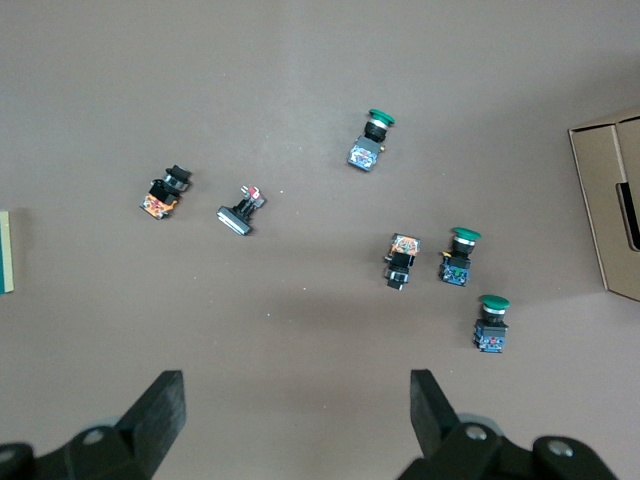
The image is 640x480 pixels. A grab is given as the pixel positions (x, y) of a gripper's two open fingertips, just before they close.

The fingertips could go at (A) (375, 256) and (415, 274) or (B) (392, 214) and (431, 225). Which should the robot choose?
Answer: A

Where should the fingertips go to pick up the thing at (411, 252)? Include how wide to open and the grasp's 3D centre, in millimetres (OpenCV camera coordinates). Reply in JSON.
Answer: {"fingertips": [[377, 253], [415, 266]], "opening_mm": 58, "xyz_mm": [106, 27, 557]}

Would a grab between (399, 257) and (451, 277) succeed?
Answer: No

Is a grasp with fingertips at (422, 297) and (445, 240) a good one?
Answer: No

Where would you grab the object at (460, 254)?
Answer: [[436, 249], [473, 259]]

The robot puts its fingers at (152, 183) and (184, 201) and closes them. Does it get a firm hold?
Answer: Yes

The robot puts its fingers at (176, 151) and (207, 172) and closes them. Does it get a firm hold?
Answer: No

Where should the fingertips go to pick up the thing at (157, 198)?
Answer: [[153, 178], [186, 203]]

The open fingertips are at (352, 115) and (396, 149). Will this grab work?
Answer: Yes

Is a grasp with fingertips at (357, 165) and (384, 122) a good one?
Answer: No

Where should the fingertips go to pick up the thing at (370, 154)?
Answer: [[352, 132], [391, 152]]

